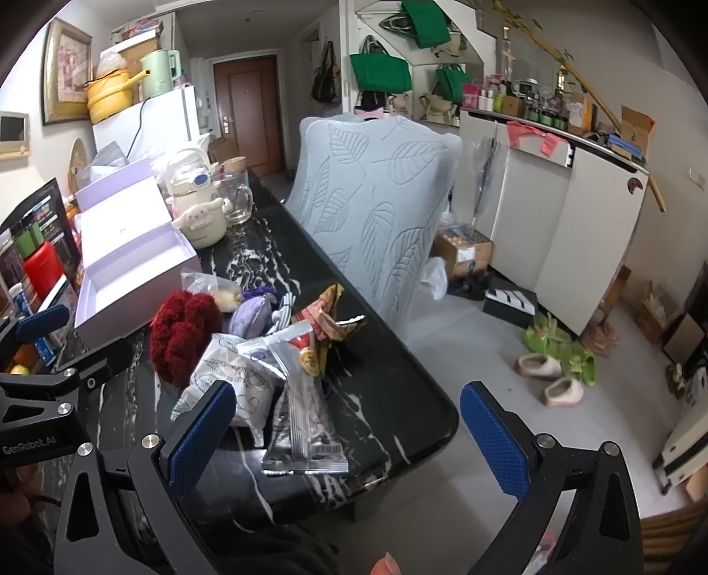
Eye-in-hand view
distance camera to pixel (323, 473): 0.183 m
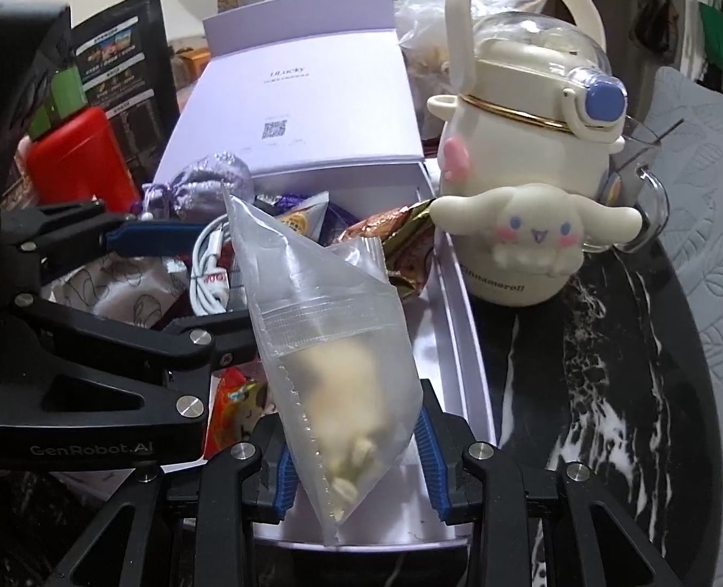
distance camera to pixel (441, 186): 0.162 m
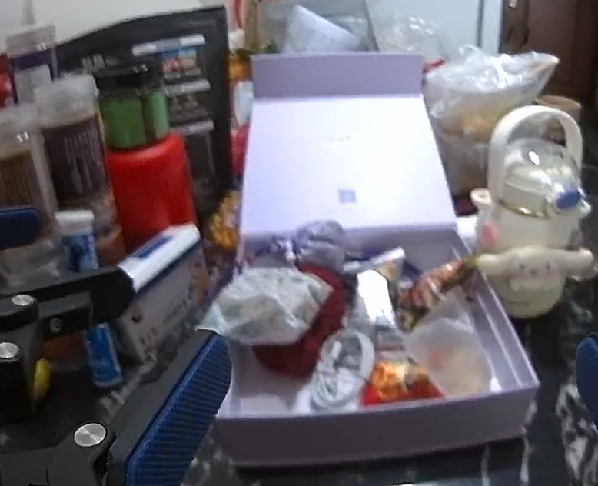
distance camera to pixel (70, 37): 0.528 m
